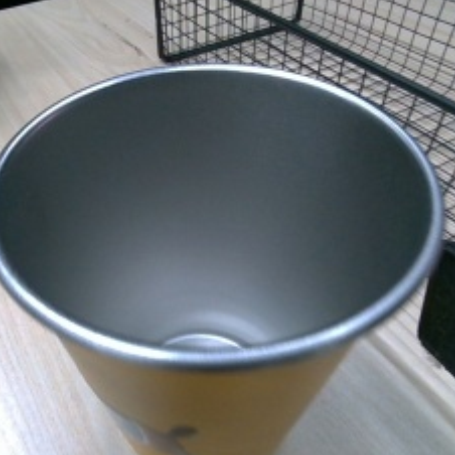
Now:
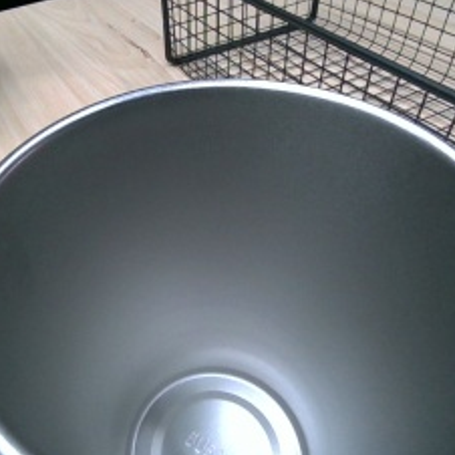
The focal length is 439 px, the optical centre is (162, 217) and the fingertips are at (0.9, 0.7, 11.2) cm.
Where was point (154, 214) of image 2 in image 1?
[147, 178]
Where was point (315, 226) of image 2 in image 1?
[287, 189]
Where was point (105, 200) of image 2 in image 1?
[106, 164]
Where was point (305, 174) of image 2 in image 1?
[276, 143]
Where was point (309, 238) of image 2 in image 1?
[282, 200]
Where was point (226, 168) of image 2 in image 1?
[209, 138]
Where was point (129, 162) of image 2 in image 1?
[127, 131]
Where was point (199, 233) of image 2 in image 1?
[187, 197]
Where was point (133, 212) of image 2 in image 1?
[130, 176]
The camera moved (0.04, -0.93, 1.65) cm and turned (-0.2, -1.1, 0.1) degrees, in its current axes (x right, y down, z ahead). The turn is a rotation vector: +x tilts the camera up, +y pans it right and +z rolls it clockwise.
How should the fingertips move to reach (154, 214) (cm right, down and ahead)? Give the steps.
Match in image 1: (147, 178)
Lens distortion: small
Without the rotation = (147, 178) rotated by (0.2, 1.1, -0.1) degrees = (155, 176)
Parallax in y = 176 − 214 = -38 px
Pixels from centre = 176 − 217 = -41 px
Depth = (focal length × move down − pixels from centre × move ahead) / parallax = (439 × (-0.93) − (-41) × 1.65) / (-38) = (-408.27 − (-67.65)) / (-38) = -340.62 / (-38) = 9.0 cm
Right of the camera = (x − centre x) × depth / focal length = (154 − 162) × 9.0 / 439 = -0.2 cm
Down from the camera = (y − centre y) × depth / focal length = (214 − 217) × 9.0 / 439 = -0.1 cm
From the fingertips = (right, down, depth) − fingertips = (-0.2, -0.1, 9.0) − (0.9, 0.7, 11.2) = (-1.1, -0.8, -2.2) cm
Between the fingers? maybe
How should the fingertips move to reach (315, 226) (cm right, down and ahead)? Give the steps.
Match in image 1: (287, 189)
Lens distortion: small
Without the rotation = (287, 189) rotated by (0.2, 1.1, -0.1) degrees = (296, 187)
Parallax in y = 187 − 226 = -39 px
Pixels from centre = 187 − 217 = -30 px
Depth = (focal length × move down − pixels from centre × move ahead) / parallax = (439 × (-0.93) − (-30) × 1.65) / (-39) = (-408.27 − (-49.5)) / (-39) = -358.77 / (-39) = 9.2 cm
Right of the camera = (x − centre x) × depth / focal length = (315 − 162) × 9.2 / 439 = 3.2 cm
Down from the camera = (y − centre y) × depth / focal length = (226 − 217) × 9.2 / 439 = 0.2 cm
From the fingertips = (right, down, depth) − fingertips = (3.2, 0.2, 9.2) − (0.9, 0.7, 11.2) = (2.3, -0.5, -2.0) cm
Between the fingers? maybe
